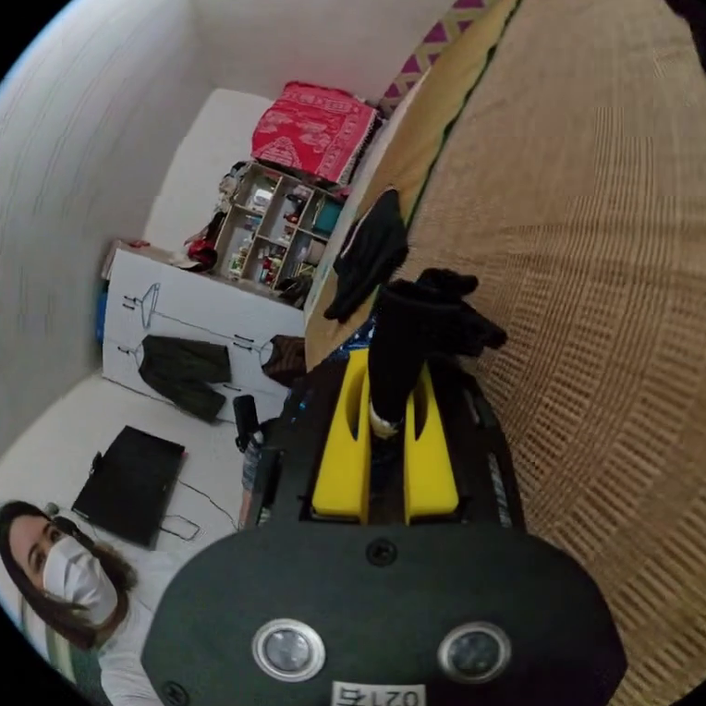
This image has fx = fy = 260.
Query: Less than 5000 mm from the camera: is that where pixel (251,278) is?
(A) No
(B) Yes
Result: B
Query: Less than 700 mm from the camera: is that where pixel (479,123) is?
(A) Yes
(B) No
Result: A
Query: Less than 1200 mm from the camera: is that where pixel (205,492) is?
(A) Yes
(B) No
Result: B
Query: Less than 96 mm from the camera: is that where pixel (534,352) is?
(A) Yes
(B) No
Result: B
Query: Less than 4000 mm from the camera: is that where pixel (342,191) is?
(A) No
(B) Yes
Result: B
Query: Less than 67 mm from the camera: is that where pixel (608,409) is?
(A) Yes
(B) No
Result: B
